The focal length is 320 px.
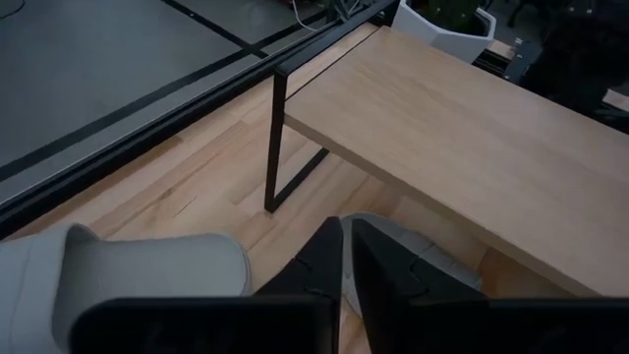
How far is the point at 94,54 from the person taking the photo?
1.902 metres

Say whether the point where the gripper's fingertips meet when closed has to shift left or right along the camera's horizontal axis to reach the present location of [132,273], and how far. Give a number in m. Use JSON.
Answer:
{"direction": "left", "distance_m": 0.166}

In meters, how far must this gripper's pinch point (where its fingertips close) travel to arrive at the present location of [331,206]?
0.267

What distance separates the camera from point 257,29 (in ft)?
7.826

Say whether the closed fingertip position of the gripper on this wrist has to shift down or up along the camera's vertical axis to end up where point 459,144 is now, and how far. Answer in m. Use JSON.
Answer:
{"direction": "up", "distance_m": 0.048}

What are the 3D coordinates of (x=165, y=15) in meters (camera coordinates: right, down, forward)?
(-1.103, -1.206, 2.306)

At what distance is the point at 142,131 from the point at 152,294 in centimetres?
20.9

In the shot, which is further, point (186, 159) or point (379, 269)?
point (186, 159)

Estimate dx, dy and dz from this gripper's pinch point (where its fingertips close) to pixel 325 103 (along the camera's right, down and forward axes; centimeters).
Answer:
(-0.3, -8.1, 14.7)

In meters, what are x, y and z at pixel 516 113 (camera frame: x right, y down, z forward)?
(0.184, -0.061, 0.290)

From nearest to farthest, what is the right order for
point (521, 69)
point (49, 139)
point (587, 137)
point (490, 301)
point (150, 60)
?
point (490, 301), point (587, 137), point (521, 69), point (49, 139), point (150, 60)

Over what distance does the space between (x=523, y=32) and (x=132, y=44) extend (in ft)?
10.154

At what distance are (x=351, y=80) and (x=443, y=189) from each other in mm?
128

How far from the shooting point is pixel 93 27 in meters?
2.070

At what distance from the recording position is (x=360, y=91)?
10.80 inches

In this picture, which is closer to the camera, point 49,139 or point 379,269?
point 379,269

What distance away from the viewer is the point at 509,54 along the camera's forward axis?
66.2 centimetres

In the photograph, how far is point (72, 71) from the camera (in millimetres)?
1778

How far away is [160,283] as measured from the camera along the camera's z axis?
0.268m

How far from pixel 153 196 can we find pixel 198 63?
1.910 meters

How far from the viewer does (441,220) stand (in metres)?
0.386

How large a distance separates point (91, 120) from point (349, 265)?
1763mm

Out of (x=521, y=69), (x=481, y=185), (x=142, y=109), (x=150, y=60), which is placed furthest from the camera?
(x=150, y=60)

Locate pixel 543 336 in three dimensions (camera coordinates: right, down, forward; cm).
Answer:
(2.6, 1.8, 3.6)

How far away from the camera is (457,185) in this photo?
0.734ft

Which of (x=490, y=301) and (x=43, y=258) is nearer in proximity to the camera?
(x=490, y=301)

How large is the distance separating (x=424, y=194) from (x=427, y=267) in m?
0.156
